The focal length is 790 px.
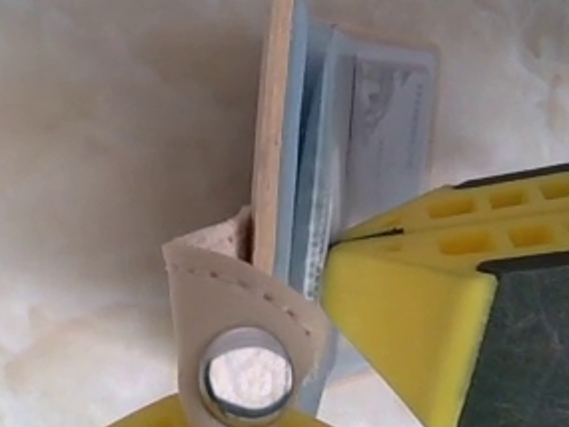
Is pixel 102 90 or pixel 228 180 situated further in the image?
pixel 228 180

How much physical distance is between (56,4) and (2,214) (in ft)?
0.156

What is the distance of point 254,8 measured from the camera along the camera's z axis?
0.204 meters

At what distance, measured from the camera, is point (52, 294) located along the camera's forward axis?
177 millimetres

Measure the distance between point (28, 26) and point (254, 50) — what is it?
2.50 inches

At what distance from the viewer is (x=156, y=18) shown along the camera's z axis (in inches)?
7.29

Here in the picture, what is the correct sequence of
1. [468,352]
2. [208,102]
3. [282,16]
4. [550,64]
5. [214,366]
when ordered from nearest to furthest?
1. [214,366]
2. [282,16]
3. [468,352]
4. [208,102]
5. [550,64]

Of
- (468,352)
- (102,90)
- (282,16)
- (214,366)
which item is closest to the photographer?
(214,366)

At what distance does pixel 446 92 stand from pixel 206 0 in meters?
0.100

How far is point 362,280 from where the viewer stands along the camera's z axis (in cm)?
15.6

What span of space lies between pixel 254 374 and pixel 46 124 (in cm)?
11.3

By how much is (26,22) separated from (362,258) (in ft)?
0.284

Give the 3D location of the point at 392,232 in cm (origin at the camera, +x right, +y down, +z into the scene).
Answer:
(2.2, 0.4, 16.7)

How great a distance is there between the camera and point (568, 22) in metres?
0.305

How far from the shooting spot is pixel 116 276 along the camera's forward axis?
188 mm

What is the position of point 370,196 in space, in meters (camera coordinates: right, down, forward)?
(0.023, -0.005, 0.219)

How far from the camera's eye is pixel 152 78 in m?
0.187

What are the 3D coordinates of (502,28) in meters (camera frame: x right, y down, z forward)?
(0.076, -0.065, 0.277)

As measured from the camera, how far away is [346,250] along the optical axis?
16.2 cm

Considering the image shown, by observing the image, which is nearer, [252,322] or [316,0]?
[252,322]

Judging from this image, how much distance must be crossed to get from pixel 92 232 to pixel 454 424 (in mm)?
89

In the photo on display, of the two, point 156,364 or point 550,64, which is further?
point 550,64

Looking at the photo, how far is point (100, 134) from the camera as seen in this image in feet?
0.589
